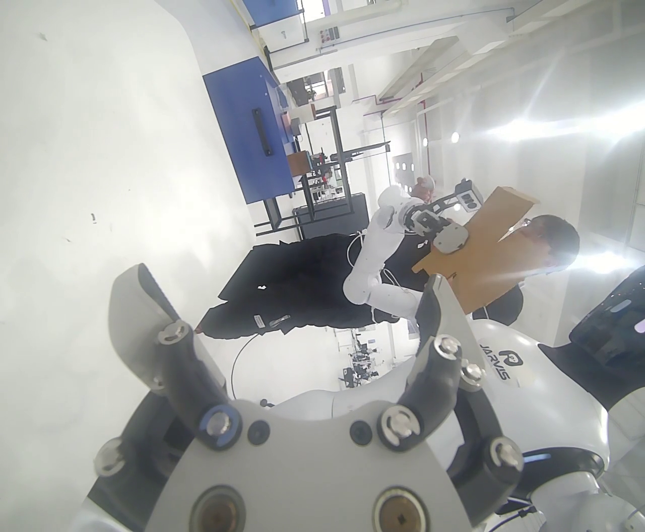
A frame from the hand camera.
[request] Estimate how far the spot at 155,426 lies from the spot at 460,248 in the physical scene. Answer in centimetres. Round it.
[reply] Approx. 49 cm.
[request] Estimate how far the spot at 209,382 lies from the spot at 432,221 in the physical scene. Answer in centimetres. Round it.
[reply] Approx. 52 cm.
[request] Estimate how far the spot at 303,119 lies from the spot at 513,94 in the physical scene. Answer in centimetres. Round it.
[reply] Approx. 582 cm.
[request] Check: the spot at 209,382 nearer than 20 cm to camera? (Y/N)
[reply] Y.
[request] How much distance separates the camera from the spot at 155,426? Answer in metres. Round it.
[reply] Approx. 0.07 m.
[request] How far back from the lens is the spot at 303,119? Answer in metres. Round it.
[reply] Approx. 1.17 m.
